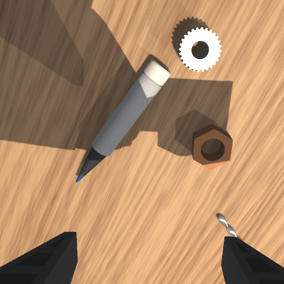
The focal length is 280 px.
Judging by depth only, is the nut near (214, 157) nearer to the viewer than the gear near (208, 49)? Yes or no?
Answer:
no
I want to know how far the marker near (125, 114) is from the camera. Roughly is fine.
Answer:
approx. 18 centimeters
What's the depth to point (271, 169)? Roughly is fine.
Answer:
approx. 20 centimeters
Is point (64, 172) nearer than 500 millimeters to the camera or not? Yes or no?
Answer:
yes
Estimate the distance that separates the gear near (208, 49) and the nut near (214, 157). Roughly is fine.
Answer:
approx. 7 centimeters
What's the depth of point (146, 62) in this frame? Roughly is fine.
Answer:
approx. 18 centimeters
